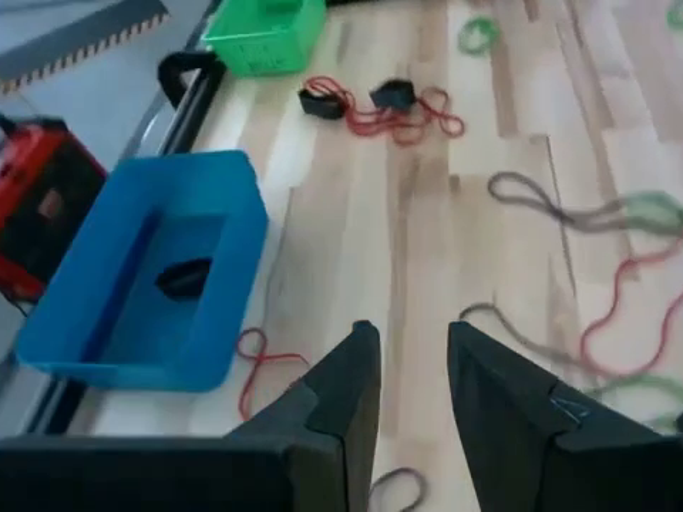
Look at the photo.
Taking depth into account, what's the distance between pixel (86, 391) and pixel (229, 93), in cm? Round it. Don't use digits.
Thirty-five centimetres.

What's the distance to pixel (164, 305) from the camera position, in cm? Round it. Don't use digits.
Thirty-nine centimetres.

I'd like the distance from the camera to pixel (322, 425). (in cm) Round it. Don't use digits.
Six centimetres.

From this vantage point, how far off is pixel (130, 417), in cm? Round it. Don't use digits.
Thirty-four centimetres.

